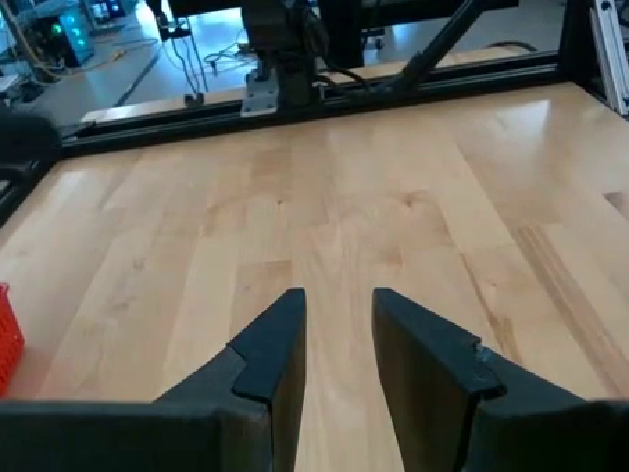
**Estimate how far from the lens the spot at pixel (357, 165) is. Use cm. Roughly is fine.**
51 centimetres

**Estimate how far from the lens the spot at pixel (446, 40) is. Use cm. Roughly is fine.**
57 centimetres

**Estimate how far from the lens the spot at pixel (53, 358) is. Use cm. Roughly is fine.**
34 centimetres

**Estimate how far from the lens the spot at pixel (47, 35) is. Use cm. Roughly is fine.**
409 centimetres

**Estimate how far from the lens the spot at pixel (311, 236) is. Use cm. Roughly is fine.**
42 centimetres

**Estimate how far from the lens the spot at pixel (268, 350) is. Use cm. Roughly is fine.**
7 centimetres

